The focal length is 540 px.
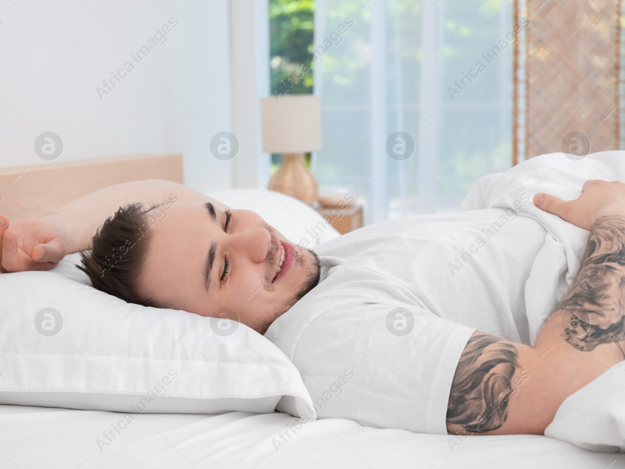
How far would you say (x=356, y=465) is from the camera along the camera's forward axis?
67cm

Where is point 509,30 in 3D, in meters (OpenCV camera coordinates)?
(1.14, -1.18, 3.13)

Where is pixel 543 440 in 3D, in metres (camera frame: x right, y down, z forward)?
(0.29, 0.26, 0.69)

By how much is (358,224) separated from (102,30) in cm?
155

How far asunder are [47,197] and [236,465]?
37.5 inches

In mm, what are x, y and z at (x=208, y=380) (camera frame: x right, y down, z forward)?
(-152, 215, 795)

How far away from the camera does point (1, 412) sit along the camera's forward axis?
0.81 m

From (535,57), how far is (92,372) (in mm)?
2930

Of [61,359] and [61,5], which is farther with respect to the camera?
[61,5]

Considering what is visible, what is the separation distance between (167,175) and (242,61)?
1538mm

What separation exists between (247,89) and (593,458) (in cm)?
303

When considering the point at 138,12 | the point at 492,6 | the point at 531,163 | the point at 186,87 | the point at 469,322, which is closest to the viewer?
the point at 469,322

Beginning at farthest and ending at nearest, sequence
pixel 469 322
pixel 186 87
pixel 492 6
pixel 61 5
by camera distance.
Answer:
pixel 492 6
pixel 186 87
pixel 61 5
pixel 469 322

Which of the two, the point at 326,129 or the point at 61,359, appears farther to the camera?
the point at 326,129

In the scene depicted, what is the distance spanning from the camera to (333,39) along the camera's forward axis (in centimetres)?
330

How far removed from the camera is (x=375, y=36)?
3.26 metres

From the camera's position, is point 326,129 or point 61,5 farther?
point 326,129

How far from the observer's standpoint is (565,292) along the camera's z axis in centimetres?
92

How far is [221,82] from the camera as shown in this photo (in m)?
3.17

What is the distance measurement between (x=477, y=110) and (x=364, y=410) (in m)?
2.84

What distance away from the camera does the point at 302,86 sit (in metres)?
3.61

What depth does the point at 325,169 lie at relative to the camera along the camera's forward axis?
346cm

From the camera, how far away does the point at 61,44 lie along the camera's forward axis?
160cm
